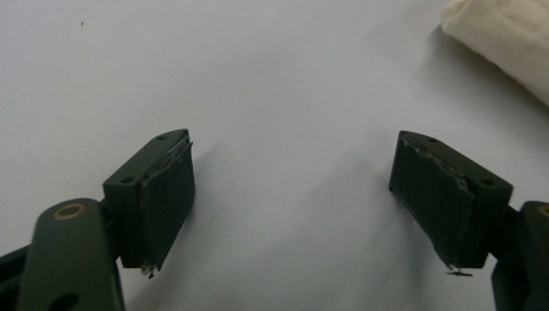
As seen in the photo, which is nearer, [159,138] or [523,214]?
[523,214]

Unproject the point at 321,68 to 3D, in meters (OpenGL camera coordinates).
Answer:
(0.022, 0.041, -0.132)

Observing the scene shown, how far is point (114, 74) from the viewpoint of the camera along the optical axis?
12.9 centimetres

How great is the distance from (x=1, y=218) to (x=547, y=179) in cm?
19.9

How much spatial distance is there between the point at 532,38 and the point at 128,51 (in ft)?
0.60

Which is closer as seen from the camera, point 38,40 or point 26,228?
point 26,228

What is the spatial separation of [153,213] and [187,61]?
0.09 m

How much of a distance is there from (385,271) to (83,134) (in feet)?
0.42

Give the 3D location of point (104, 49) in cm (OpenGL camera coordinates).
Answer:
(-8.3, 5.1, -13.6)

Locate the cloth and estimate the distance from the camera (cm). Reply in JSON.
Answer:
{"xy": [512, 39], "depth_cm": 12.3}

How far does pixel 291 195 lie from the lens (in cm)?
10.6

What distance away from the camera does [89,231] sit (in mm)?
57

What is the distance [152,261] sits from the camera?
69 mm

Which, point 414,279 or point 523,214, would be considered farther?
point 414,279

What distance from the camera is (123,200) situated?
0.06m

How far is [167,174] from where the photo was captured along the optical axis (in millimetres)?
77

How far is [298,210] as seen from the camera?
10.4 cm

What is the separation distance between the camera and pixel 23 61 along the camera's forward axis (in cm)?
13.1
